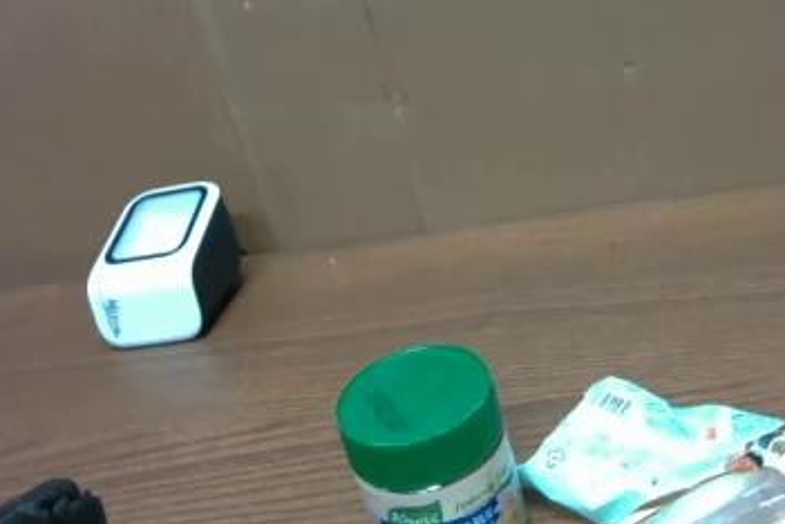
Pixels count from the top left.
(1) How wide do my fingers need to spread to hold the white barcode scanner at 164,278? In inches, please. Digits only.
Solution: 4.7
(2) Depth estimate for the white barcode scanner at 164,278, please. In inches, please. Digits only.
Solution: 21.3
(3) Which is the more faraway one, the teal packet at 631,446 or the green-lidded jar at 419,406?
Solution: teal packet
